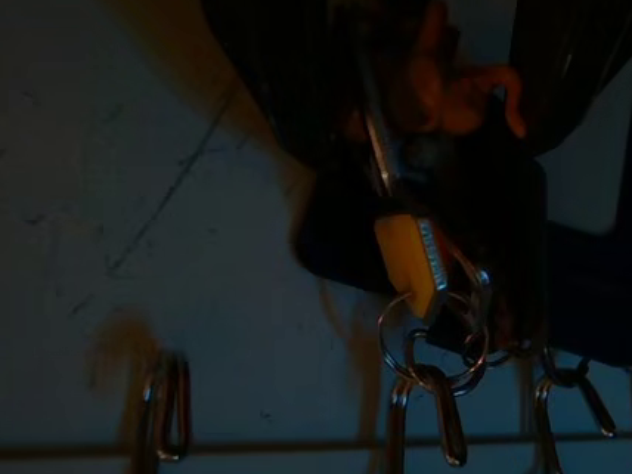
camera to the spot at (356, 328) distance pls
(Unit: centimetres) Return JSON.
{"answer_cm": 11.6}

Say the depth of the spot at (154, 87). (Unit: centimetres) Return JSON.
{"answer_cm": 11.3}

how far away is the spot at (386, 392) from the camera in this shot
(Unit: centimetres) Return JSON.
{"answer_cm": 11.6}

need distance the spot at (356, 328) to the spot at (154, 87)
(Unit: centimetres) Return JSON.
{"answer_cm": 6.1}

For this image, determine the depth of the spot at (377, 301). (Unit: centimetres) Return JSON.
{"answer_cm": 11.8}

